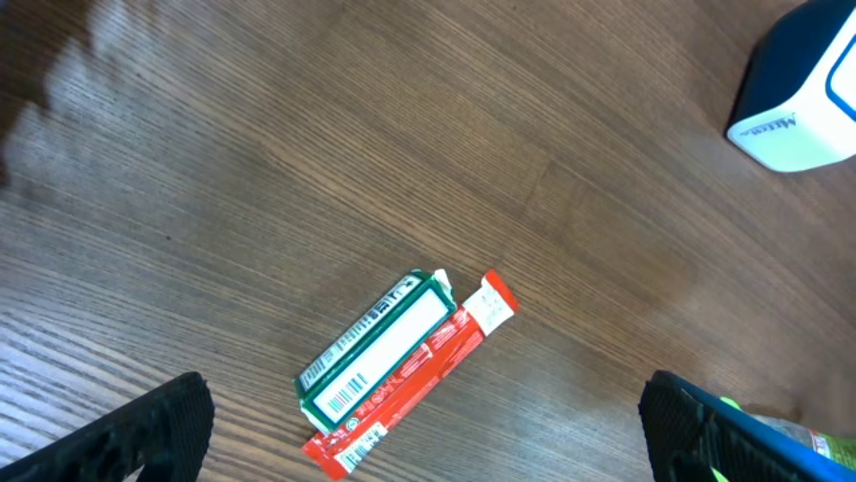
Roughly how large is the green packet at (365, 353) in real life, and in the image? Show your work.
True size ≈ 10.1 cm
Edges: (304, 415), (444, 274)
Size in the image = sqrt((444 - 304)^2 + (415 - 274)^2) = 199 px
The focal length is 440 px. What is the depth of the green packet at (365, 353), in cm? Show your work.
Depth = focal length * true size / size in the image = 440 * 10.1 / 199 = 22.3 cm
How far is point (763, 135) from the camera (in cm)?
34.5
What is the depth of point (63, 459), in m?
0.060
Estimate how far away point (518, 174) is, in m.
0.294
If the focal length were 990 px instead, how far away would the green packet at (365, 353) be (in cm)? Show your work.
Depth = focal length * true size / size in the image = 990 * 10.1 / 199 = 50.2 cm
